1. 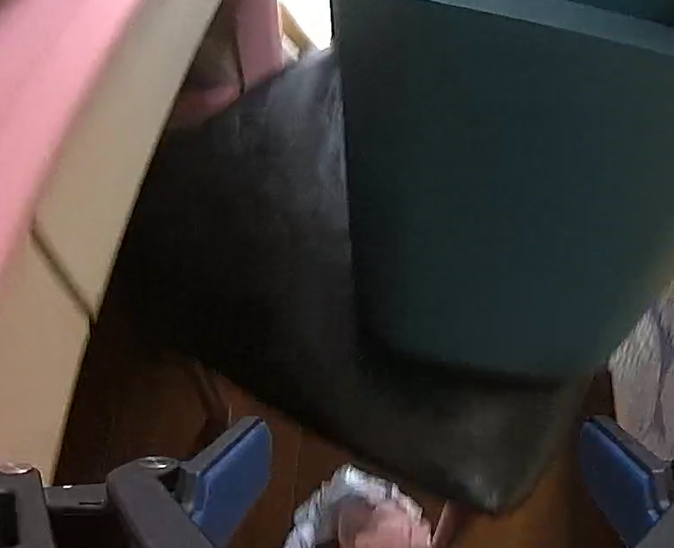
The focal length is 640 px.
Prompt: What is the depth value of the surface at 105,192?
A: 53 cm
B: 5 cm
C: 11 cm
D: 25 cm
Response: D

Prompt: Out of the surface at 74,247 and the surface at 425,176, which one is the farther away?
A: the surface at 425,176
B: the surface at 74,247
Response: A

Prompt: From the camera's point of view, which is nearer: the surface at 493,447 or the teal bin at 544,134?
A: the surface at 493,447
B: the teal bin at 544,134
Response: B

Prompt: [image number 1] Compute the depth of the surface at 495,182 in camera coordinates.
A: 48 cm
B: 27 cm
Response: B

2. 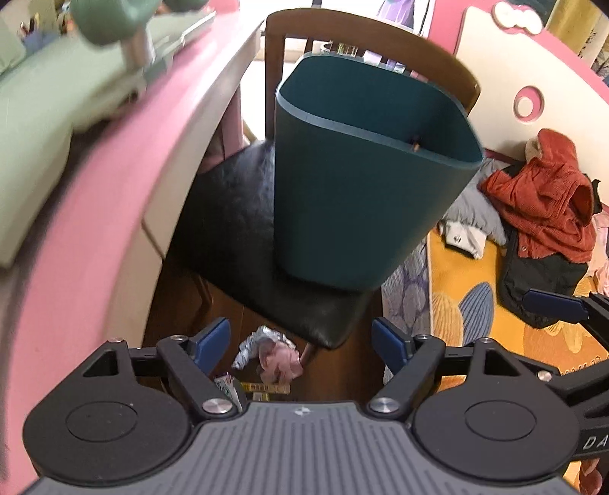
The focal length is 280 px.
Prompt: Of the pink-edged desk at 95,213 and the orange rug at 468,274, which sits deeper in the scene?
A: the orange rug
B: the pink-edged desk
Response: A

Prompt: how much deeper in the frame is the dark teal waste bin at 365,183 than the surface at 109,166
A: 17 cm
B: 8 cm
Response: B

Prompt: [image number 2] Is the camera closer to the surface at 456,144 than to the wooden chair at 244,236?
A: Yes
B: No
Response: A

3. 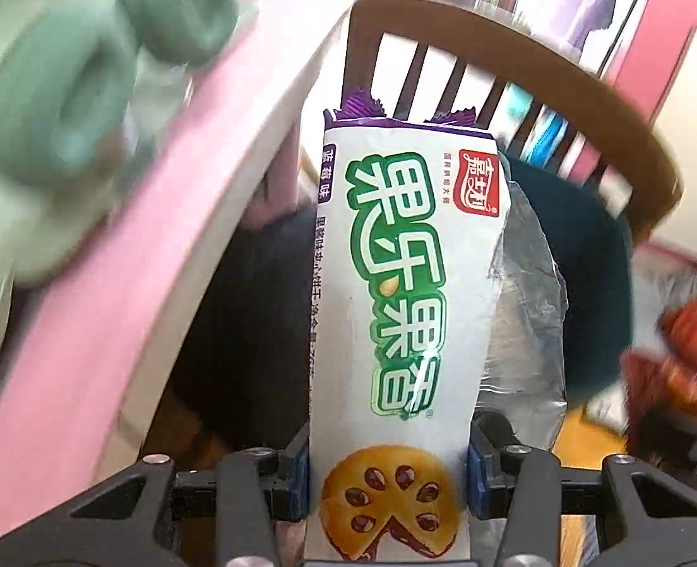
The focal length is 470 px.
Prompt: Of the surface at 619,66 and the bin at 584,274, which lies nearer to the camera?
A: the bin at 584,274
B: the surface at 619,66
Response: A

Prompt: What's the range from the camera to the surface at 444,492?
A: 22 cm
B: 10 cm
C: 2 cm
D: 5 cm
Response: B

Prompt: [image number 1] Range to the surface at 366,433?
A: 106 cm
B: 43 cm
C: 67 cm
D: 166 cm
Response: B

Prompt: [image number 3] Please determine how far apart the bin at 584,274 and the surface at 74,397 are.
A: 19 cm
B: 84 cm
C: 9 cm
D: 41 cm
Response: D

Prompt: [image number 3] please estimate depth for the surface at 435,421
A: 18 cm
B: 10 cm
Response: B

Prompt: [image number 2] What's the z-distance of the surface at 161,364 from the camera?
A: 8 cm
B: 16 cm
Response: A

